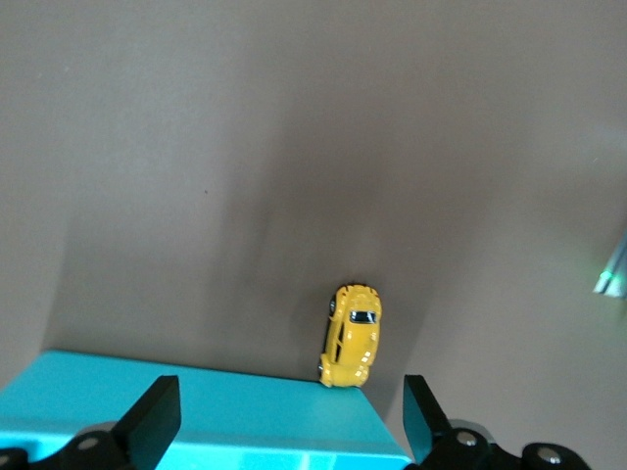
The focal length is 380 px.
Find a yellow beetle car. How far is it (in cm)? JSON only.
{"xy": [351, 343], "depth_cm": 35.5}
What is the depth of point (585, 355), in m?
0.47
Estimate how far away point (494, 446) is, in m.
0.10
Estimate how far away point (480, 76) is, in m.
0.34
